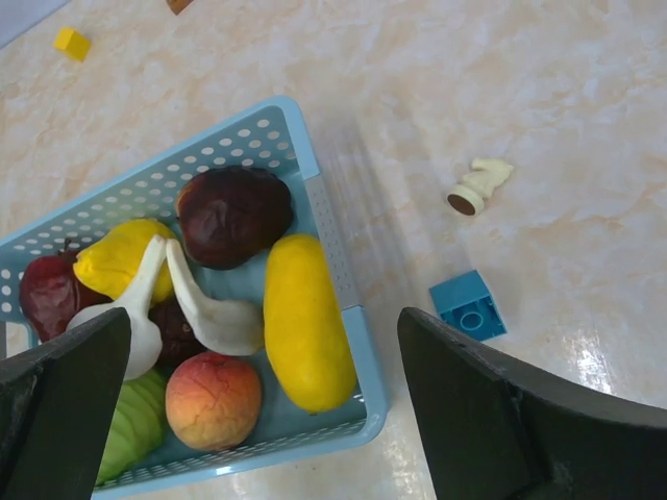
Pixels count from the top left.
> If this photo were cut into a left photo and a right photo, which one, right or left, would the orange-peach fruit seen at [212, 393] mostly be missing from? Answer in JSON.
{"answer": "right"}
> Suppose a robot drags the orange-peach fruit seen at [212, 393] a little to the left. Relative to the image, is that away from the centre or toward the centre? Answer in JSON.
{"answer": "away from the centre"}
